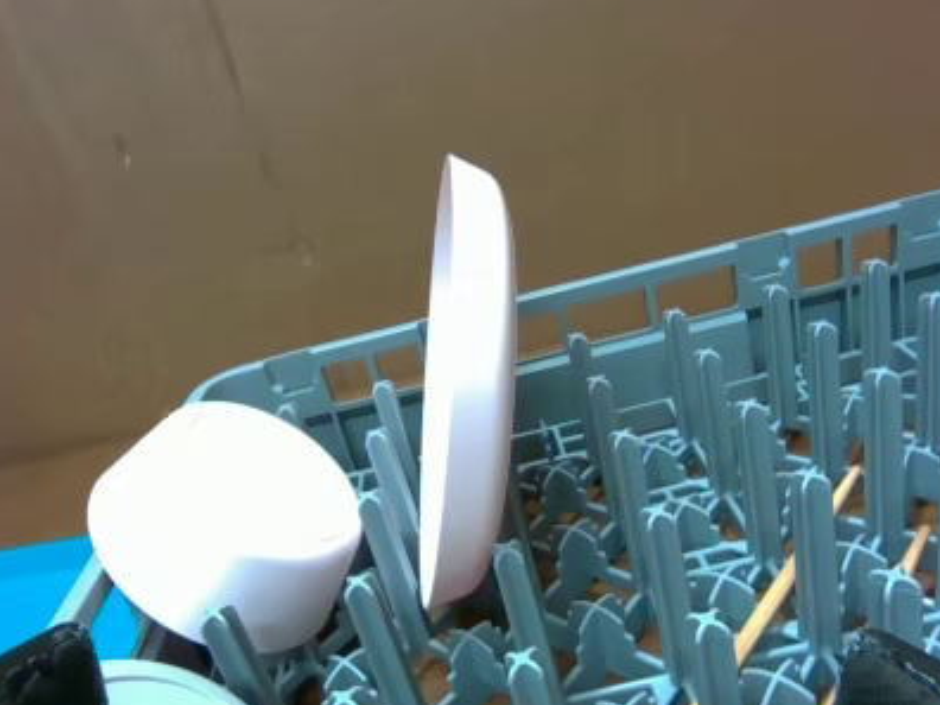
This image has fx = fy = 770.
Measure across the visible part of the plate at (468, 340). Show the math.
Actual size ≈ 14.8 cm
Edge pixels: (459, 596), (479, 169)
Size in the image = √((479 - 459)² + (596 - 169)²) = 427 px
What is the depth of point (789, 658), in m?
0.29
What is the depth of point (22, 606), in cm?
47.1
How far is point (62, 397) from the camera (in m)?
0.66
